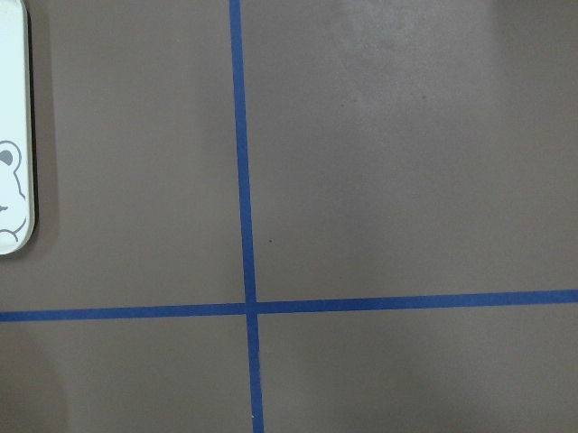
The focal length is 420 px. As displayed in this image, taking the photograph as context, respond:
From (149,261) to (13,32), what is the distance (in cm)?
27.3

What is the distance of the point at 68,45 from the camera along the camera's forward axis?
408 millimetres

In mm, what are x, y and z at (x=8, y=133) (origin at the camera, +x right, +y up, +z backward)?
(-280, 82, -413)

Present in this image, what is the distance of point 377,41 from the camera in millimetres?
351

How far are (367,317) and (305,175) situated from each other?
129mm

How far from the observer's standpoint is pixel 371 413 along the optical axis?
0.341 meters

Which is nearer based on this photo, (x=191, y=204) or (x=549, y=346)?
(x=549, y=346)

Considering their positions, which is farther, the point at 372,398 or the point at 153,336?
the point at 153,336

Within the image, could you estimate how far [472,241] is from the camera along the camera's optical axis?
0.331 m

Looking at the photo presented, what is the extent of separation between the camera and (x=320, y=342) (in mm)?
352

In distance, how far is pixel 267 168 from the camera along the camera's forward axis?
36.5 cm

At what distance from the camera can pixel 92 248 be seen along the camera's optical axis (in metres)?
0.396

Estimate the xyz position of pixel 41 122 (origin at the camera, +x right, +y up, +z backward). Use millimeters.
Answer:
(-244, 92, -410)

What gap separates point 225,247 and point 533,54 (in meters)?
0.296

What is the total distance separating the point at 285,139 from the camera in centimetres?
36.3

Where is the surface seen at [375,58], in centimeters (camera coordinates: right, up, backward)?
(7.1, 13.2, -35.1)

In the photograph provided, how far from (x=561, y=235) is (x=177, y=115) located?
13.20 inches

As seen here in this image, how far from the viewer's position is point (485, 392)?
325 mm

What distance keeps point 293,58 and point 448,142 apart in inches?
5.91

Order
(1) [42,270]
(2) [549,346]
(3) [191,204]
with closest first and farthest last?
(2) [549,346], (3) [191,204], (1) [42,270]

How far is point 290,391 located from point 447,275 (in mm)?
163

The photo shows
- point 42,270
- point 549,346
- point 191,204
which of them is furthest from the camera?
point 42,270
